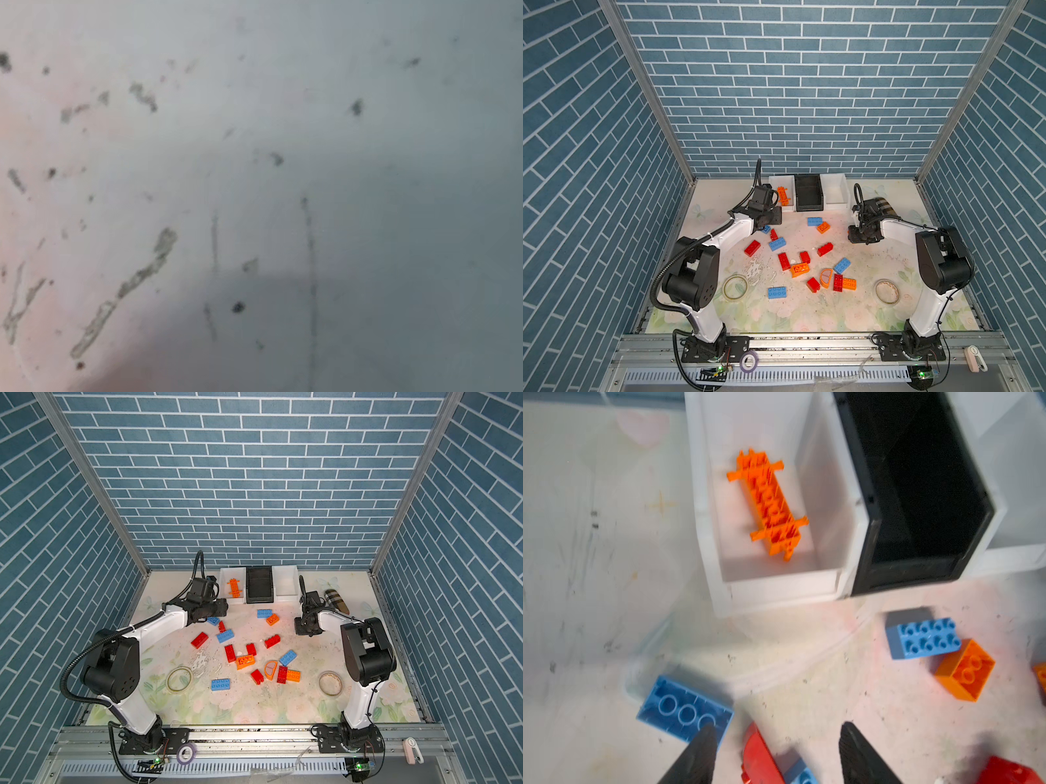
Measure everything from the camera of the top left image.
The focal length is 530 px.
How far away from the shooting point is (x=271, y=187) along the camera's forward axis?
99 mm

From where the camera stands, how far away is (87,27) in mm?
98

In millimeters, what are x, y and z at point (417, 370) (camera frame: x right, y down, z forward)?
(25, 28, 98)

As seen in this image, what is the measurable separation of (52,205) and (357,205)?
0.173ft

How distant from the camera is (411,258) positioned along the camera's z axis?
0.328ft

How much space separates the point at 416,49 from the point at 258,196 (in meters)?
0.03

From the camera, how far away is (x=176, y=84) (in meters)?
0.10

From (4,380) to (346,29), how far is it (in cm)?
8.3

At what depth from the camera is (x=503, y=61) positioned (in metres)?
0.11

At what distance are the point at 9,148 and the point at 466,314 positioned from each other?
0.272 ft

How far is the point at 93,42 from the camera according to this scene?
0.10 meters

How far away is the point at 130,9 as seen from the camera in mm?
99

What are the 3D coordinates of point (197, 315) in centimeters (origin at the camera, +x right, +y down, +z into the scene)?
(-1.1, 2.0, 9.4)

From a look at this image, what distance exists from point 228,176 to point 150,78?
0.070 feet

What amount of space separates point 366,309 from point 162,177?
41mm

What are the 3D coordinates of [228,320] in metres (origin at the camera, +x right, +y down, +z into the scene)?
(-0.006, 0.020, 0.094)

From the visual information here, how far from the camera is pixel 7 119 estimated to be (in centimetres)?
9.4

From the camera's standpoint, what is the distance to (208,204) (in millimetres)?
97
